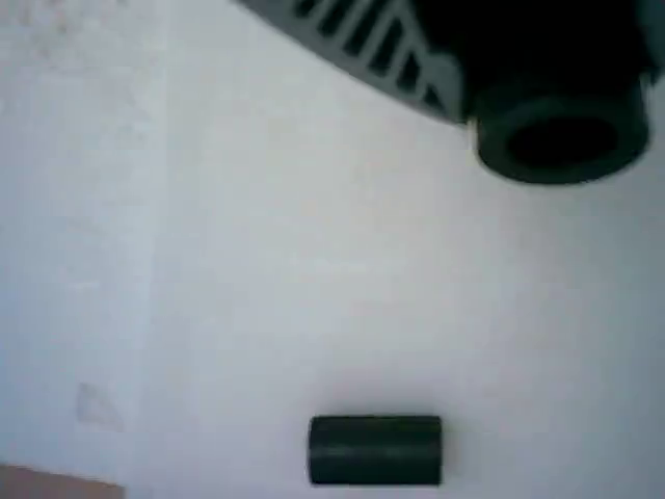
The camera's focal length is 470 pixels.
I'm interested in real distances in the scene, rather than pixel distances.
**Question:** How far do you reckon the spot at (592, 369) is from the spot at (574, 356)?
**Answer:** 0.8 centimetres

**Question:** How far off is the spot at (466, 434) from whoever took this picture?
a) 11.0 centimetres
b) 18.5 centimetres
**Answer:** b) 18.5 centimetres

**Question:** Tell me the distance from the viewpoint to the spot at (574, 356).
a) 33.5 centimetres
b) 9.5 centimetres
c) 5.1 centimetres
d) 17.8 centimetres
**Answer:** d) 17.8 centimetres

